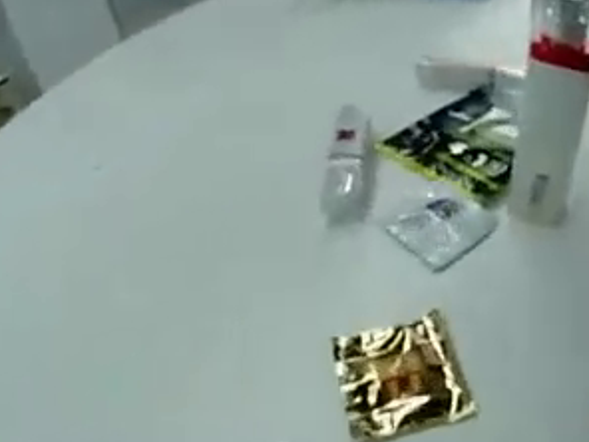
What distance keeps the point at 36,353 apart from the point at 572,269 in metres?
0.386

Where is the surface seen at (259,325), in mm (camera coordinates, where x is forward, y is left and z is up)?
(245, 21, -62)

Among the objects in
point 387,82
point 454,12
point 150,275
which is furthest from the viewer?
point 454,12

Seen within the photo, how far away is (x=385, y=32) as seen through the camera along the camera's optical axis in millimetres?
593

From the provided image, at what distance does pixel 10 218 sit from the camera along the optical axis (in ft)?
1.444

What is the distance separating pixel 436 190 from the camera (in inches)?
11.83

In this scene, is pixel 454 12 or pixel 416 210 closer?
pixel 416 210

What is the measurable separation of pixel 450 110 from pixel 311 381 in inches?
11.41

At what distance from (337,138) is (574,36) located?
19.3cm

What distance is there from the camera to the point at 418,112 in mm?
392

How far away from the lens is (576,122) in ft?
0.656

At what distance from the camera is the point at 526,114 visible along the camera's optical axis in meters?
0.216

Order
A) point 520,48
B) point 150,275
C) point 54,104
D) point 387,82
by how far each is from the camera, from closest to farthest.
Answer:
point 150,275 < point 387,82 < point 520,48 < point 54,104

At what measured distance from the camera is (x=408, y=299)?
237mm

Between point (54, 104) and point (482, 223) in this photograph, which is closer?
point (482, 223)

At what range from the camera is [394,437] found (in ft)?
0.587

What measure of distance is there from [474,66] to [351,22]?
1.082 ft

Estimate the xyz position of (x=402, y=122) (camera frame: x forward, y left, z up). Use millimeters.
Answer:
(381, -99, 95)

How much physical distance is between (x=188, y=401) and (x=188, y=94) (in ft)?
1.430

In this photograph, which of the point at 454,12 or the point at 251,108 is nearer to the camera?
the point at 251,108

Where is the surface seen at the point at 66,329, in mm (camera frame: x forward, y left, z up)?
(280, 175, -74)

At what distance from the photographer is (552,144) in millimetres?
214

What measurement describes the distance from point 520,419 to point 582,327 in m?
0.071
